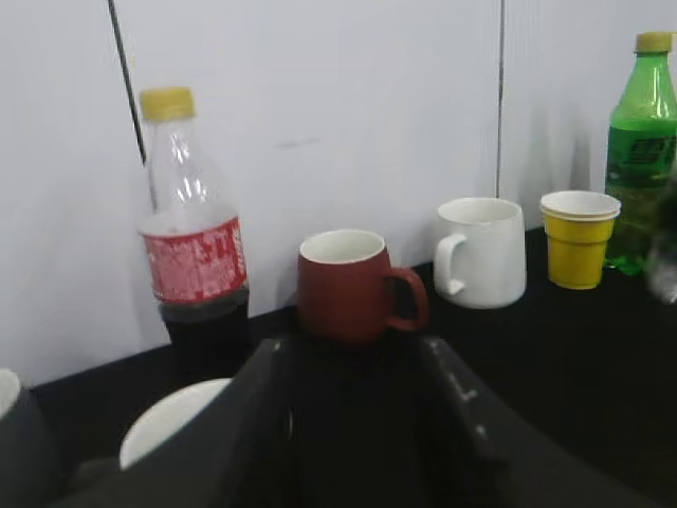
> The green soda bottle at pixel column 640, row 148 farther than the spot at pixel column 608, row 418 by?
The green soda bottle at pixel column 640, row 148 is farther from the camera than the spot at pixel column 608, row 418 by 16.4 cm.
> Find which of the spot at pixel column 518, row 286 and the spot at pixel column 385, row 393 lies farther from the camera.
Of the spot at pixel column 518, row 286 and the spot at pixel column 385, row 393, the one farther from the camera is the spot at pixel column 518, row 286.
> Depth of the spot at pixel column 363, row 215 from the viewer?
From where the picture was taken, the spot at pixel column 363, row 215 is about 56.8 cm away.
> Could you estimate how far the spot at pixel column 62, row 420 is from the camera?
The spot at pixel column 62, row 420 lies at roughly 40.2 cm from the camera.
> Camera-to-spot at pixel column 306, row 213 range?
Looking through the camera, the spot at pixel column 306, row 213 is about 53.3 cm away.
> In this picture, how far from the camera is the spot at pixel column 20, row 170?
The distance from the camera to the spot at pixel column 20, row 170 is 40.3 cm.
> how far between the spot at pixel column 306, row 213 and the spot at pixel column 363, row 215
The straight-line distance between the spot at pixel column 306, row 213 and the spot at pixel column 363, row 215 is 7.0 cm.
